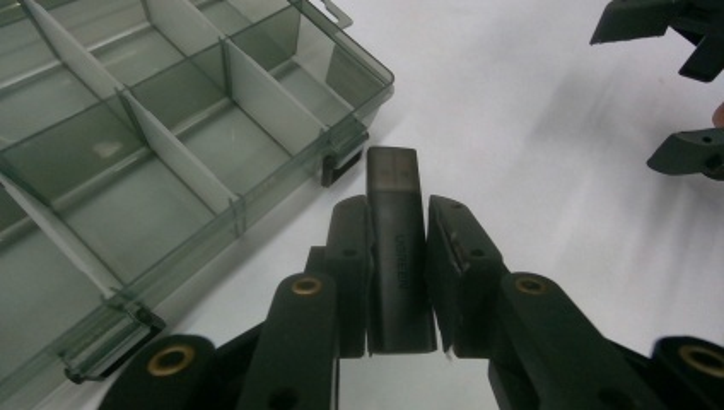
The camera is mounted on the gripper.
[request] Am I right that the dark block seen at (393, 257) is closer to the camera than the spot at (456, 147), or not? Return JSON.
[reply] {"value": true}
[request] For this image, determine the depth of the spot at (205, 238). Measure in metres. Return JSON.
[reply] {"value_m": 0.132}
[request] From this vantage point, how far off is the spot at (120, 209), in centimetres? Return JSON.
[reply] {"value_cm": 16.2}
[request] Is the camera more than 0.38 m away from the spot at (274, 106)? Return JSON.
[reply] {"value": false}
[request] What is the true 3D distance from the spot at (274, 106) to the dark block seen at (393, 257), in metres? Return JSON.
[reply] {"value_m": 0.109}
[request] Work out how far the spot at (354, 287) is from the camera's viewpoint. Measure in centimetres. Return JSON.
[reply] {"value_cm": 7.4}
